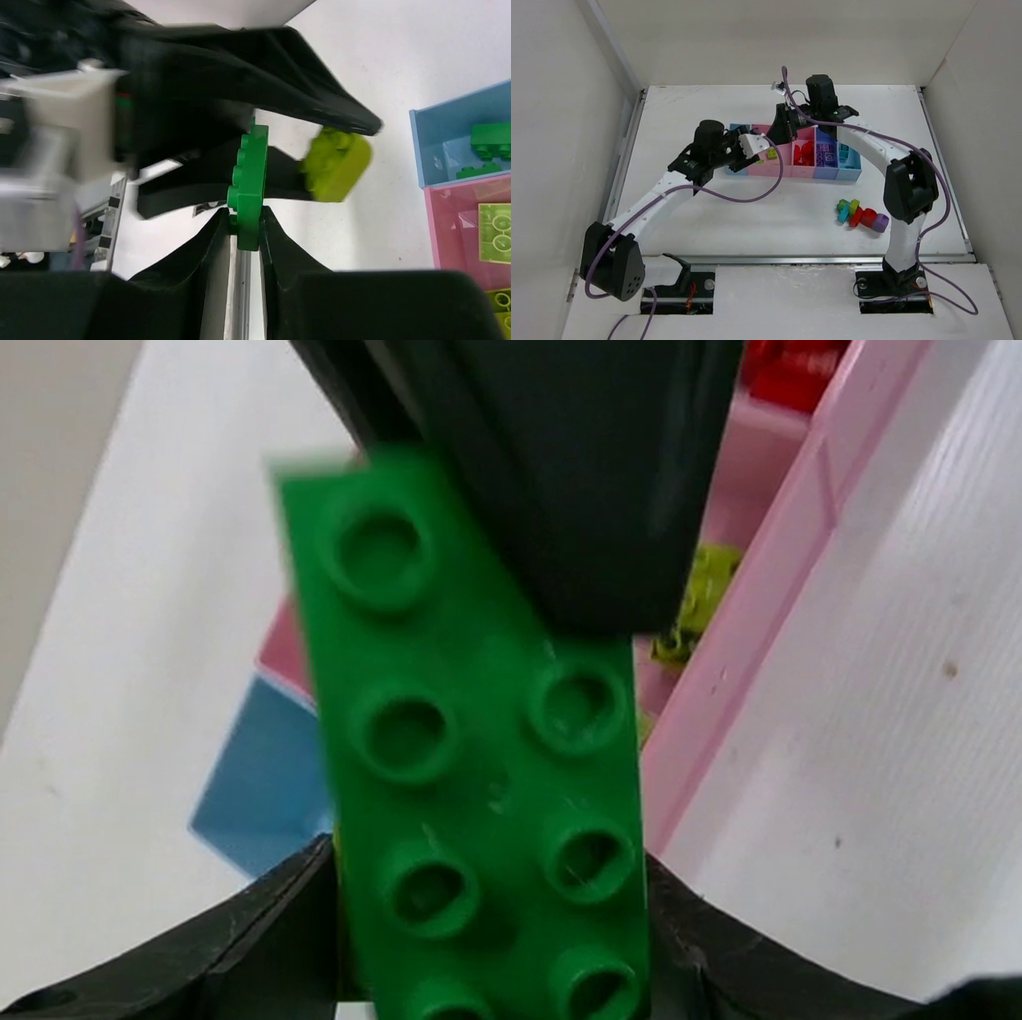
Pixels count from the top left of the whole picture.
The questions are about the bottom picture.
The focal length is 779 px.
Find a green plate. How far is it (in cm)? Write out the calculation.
Location: (471, 856)
Endpoints: (328, 776), (635, 726)
Span in the image = sqrt((635 - 328)^2 + (776 - 726)^2) = 311 px
True span: about 3.1 cm
Distance = focal length * true span / span in the image = 779 * 3.1 / 311 = 7.8 cm
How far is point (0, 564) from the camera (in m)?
0.460
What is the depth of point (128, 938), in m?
0.436
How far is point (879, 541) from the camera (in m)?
0.280
